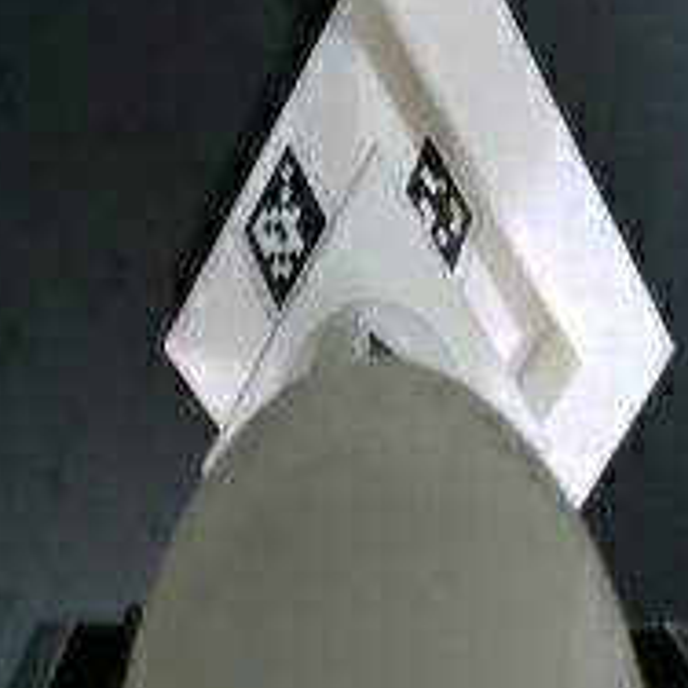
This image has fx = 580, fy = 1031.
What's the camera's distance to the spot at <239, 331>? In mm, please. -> Depth: 170 millimeters.
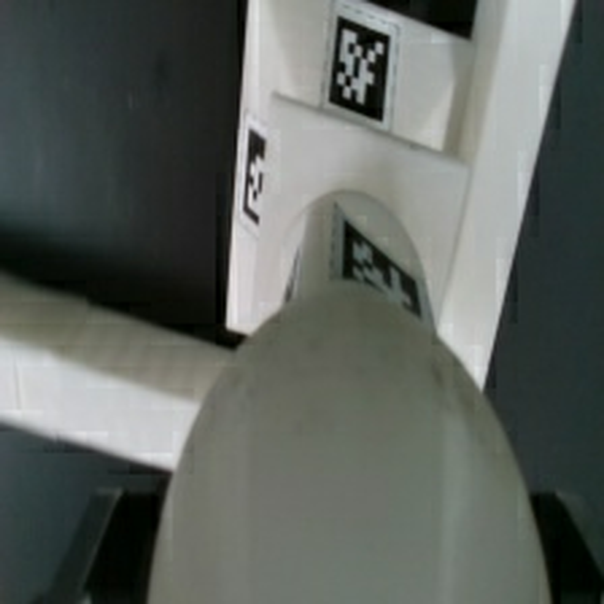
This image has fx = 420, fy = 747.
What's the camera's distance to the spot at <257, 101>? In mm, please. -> Depth: 163 millimeters.
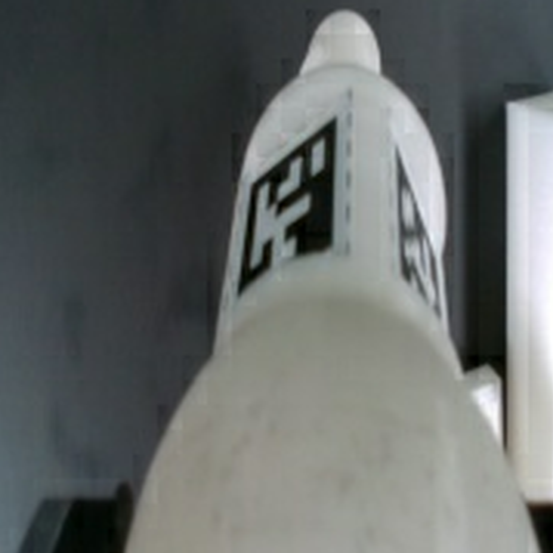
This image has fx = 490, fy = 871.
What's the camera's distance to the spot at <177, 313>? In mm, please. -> Depth: 182 millimeters.
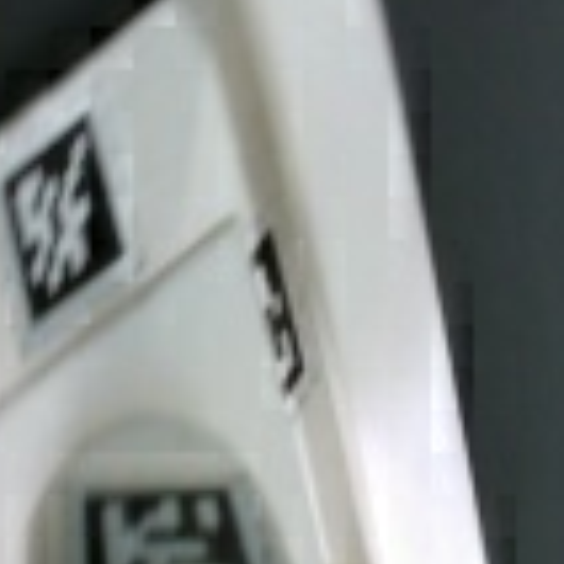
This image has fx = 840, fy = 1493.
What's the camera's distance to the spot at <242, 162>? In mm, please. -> Depth: 171 millimeters.
